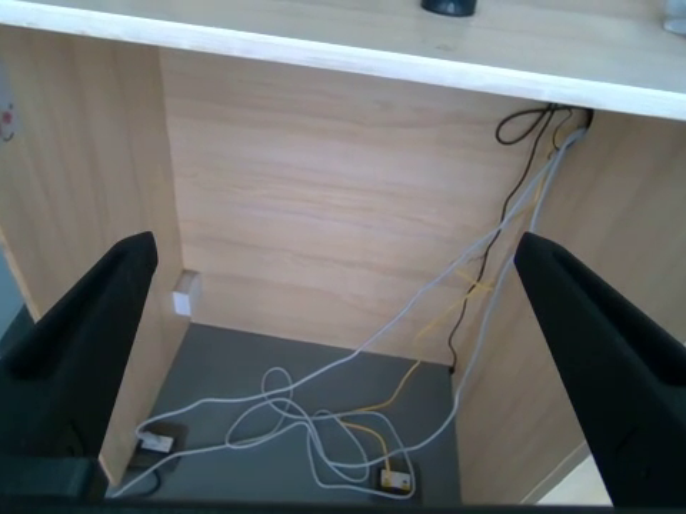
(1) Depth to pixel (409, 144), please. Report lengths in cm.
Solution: The depth of pixel (409, 144) is 90.6 centimetres.
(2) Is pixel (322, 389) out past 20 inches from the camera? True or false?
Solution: true
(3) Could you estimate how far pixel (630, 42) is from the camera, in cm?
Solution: The estimated depth of pixel (630, 42) from the camera is 43.3 centimetres.
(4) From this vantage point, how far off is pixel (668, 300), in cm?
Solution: Pixel (668, 300) is at a depth of 57.9 centimetres.
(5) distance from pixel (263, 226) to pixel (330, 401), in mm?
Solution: Measured point to point, pixel (263, 226) and pixel (330, 401) are 468 millimetres apart.
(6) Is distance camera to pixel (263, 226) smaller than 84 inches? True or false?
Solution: true
